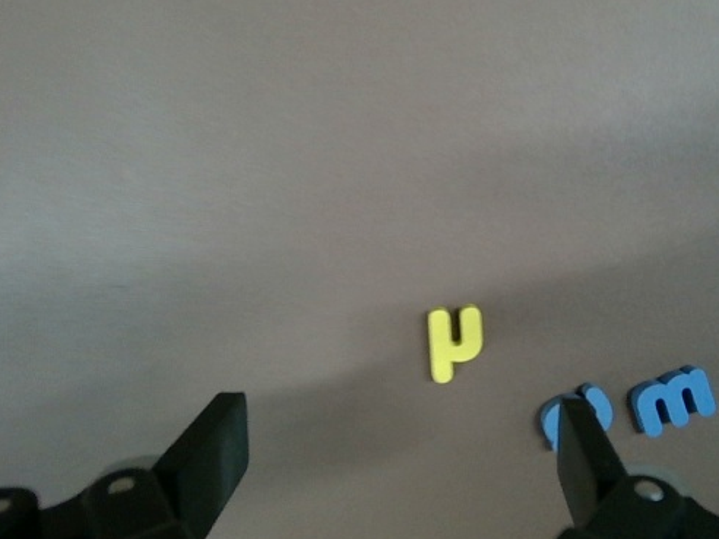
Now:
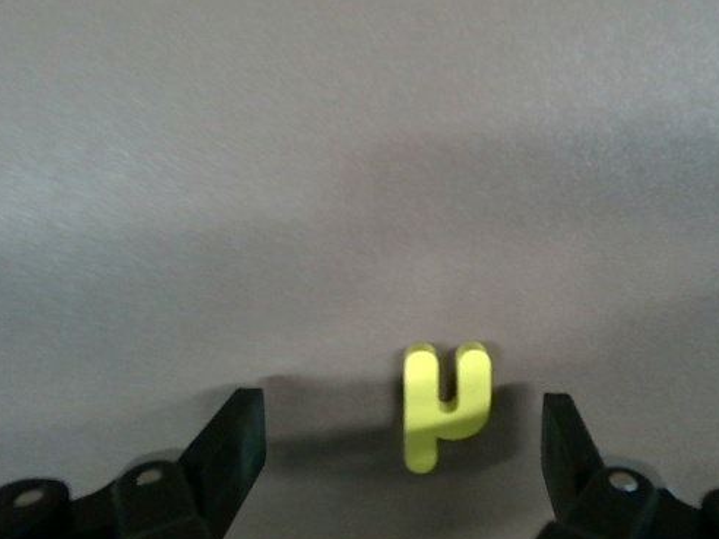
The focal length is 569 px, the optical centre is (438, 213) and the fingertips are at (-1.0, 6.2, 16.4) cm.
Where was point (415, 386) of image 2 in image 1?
[435, 330]
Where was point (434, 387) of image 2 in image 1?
[447, 330]
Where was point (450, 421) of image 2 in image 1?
[459, 351]
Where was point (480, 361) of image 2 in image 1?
[474, 314]
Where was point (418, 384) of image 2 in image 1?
[437, 329]
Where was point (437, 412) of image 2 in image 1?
[449, 345]
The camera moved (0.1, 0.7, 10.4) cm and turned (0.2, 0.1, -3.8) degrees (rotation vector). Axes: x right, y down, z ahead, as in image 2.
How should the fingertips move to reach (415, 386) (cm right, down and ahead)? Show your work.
In image 1: (435, 330)
Lens distortion: small
With the camera's turn undone = (435, 330) rotated by (-0.2, -0.1, 3.8) degrees = (426, 332)
Disparity in y = 332 - 386 = -54 px
Pixels from centre = 332 - 213 = 119 px
Depth = (focal length · move down - pixels from centre · move ahead) / disparity = (569 · 0.7 - 119 · 10.4) / (-54) = (398.3 - 1237.6) / (-54) = -839.3 / (-54) = 15.5 cm
Right of the camera = (x - centre x) · depth / focal length = (415 - 438) · 15.5 / 569 = -0.6 cm
Down from the camera = (y - centre y) · depth / focal length = (386 - 213) · 15.5 / 569 = 4.7 cm
From the fingertips = (right, down, depth) - fingertips = (-0.6, 4.7, 15.5) - (-1.0, 6.2, 16.4) = (0.4, -1.5, -0.9) cm
Between the fingers? maybe
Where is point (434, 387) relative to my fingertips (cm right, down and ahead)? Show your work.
In image 1: (447, 330)
Lens distortion: small
With the camera's turn undone = (447, 330) rotated by (-0.2, -0.1, 3.8) degrees = (438, 332)
Disparity in y = 332 - 387 = -55 px
Pixels from centre = 332 - 213 = 119 px
Depth = (focal length · move down - pixels from centre · move ahead) / disparity = (569 · 0.7 - 119 · 10.4) / (-55) = (398.3 - 1237.6) / (-55) = -839.3 / (-55) = 15.3 cm
Right of the camera = (x - centre x) · depth / focal length = (434 - 438) · 15.3 / 569 = -0.1 cm
Down from the camera = (y - centre y) · depth / focal length = (387 - 213) · 15.3 / 569 = 4.7 cm
From the fingertips = (right, down, depth) - fingertips = (-0.1, 4.7, 15.3) - (-1.0, 6.2, 16.4) = (0.9, -1.5, -1.1) cm
Between the fingers? maybe
